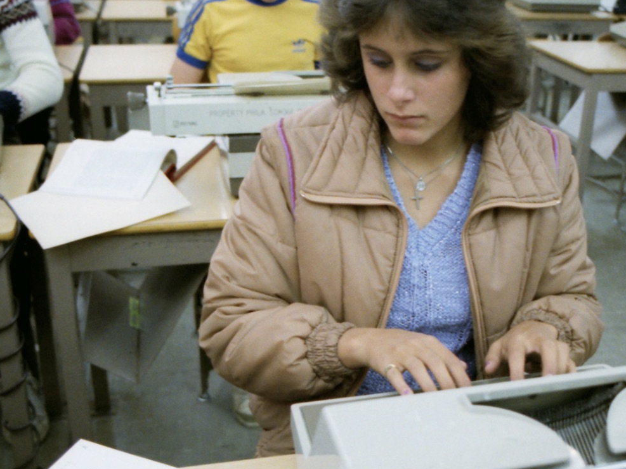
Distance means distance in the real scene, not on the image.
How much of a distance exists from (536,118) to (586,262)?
105 inches

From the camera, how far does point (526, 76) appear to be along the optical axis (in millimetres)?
1152

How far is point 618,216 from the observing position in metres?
3.45

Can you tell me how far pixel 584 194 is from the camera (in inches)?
144

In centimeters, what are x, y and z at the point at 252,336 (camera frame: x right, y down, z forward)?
(-8, 15, 108)

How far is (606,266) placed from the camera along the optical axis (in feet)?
9.96

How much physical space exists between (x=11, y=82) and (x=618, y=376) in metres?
2.11

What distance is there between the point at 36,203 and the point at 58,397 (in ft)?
2.33

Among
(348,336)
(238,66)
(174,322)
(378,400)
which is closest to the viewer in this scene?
(378,400)

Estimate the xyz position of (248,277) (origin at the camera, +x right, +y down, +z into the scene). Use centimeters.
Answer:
(-9, 6, 113)

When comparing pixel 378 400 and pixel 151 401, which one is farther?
pixel 151 401

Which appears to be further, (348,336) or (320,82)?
(320,82)

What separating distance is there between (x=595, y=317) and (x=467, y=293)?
21 centimetres

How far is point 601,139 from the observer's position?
3.19 metres

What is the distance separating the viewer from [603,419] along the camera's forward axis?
739 mm

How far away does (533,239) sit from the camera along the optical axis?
3.79 ft

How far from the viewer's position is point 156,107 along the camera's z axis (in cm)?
164

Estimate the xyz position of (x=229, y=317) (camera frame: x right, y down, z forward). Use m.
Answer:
(-0.12, 0.12, 1.12)

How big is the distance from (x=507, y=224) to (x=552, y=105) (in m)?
3.67

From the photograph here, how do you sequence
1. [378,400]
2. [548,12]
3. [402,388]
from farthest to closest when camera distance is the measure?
[548,12], [402,388], [378,400]

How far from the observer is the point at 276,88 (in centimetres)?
168

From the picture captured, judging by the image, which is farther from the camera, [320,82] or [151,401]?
[151,401]

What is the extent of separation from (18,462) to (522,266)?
1.35 meters
